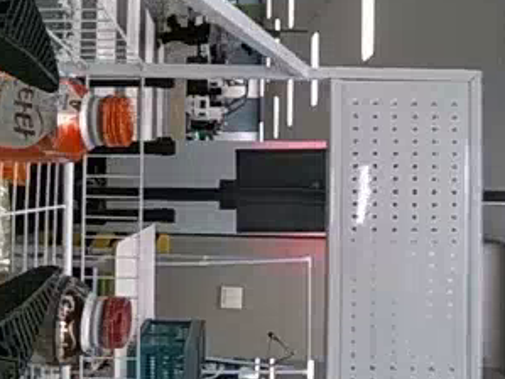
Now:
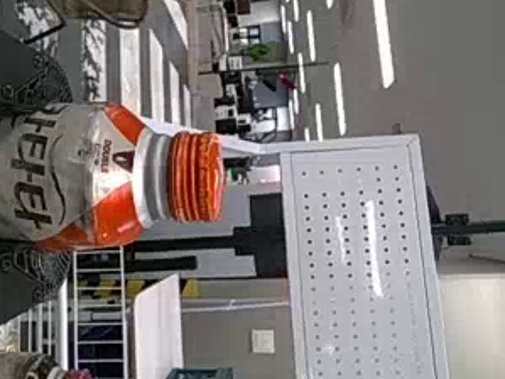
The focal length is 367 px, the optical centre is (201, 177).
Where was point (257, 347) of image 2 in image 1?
[225, 303]
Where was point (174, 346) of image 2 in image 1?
[148, 296]
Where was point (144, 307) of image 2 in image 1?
[124, 255]
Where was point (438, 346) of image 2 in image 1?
[473, 291]
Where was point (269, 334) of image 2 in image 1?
[238, 290]
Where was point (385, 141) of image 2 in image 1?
[445, 75]
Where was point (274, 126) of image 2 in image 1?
[244, 92]
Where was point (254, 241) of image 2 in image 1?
[238, 196]
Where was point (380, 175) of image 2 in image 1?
[437, 110]
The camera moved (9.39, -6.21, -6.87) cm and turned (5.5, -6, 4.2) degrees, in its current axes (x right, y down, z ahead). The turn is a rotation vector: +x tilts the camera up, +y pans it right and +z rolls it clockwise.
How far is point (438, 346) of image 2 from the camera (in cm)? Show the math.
In image 1: (473, 291)
Lens distortion: small
Without the rotation = (473, 291) rotated by (-5.5, 6, -4.2) degrees = (560, 319)
Disparity in x = 560 - 438 = 122 px
Pixels from centre = 560 - 201 = 359 px
Depth = (focal length * move right - pixels from centre * move ahead) / disparity = (367 * 9.39 - 359 * (-6.87)) / 122 = (3446.13 - (-2466.33)) / 122 = 5912.46 / 122 = 48.5 cm
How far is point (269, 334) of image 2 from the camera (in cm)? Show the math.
In image 1: (238, 290)
Lens distortion: small
Without the rotation = (238, 290) rotated by (-5.5, 6, -4.2) degrees = (289, 328)
Disparity in x = 289 - 269 = 20 px
Pixels from centre = 289 - 201 = 88 px
Depth = (focal length * move right - pixels from centre * move ahead) / disparity = (367 * 9.39 - 88 * (-6.87)) / 20 = (3446.13 - (-604.56)) / 20 = 4050.69 / 20 = 202.5 cm
